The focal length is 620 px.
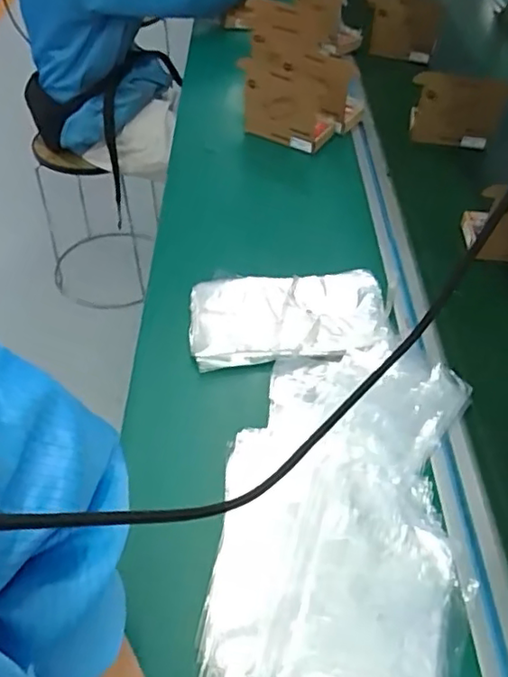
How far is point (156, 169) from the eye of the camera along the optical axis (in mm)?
1488

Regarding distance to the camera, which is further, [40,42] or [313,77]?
[40,42]

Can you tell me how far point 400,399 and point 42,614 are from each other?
42.5cm

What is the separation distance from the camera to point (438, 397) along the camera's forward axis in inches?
25.39

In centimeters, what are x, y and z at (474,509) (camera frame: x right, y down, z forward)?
(20.4, 15.9, 56.7)

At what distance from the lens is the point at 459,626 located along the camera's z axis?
0.49m

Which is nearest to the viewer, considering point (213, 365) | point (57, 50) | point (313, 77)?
point (213, 365)

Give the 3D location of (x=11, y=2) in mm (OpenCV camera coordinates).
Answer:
(-519, -721, 1332)

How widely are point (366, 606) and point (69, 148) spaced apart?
4.347 feet

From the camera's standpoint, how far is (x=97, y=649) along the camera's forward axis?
0.33m

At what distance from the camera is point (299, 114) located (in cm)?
100.0

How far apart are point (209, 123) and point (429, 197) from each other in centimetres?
45.3

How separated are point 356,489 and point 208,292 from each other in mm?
288

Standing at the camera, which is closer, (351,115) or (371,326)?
(371,326)

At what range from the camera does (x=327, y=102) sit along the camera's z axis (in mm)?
990

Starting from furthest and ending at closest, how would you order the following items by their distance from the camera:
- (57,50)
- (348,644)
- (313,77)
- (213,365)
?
(57,50), (313,77), (213,365), (348,644)

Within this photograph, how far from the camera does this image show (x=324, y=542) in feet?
1.72

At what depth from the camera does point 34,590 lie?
30.7 cm

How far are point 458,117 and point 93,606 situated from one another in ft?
3.14

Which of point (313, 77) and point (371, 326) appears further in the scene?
point (313, 77)

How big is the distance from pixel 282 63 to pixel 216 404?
1.910 ft

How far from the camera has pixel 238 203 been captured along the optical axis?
0.95 m

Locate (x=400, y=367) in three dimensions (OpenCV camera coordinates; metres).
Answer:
(0.158, 0.031, 0.660)
